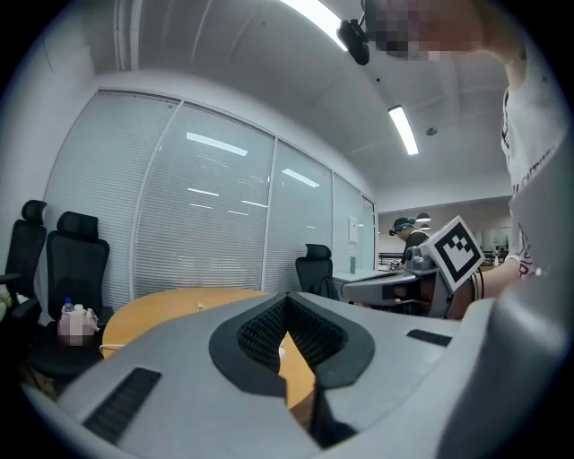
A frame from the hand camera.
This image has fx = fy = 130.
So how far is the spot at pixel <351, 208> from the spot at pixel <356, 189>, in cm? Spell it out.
fifty-eight centimetres

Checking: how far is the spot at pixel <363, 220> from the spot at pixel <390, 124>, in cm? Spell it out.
two hundred three centimetres

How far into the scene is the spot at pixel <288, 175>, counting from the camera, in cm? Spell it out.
one hundred fifty-one centimetres

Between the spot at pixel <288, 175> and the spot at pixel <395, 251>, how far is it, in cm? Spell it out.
three hundred forty centimetres

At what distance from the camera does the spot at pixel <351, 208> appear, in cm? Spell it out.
two hundred thirty-three centimetres

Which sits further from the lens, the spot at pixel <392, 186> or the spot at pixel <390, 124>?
the spot at pixel <392, 186>

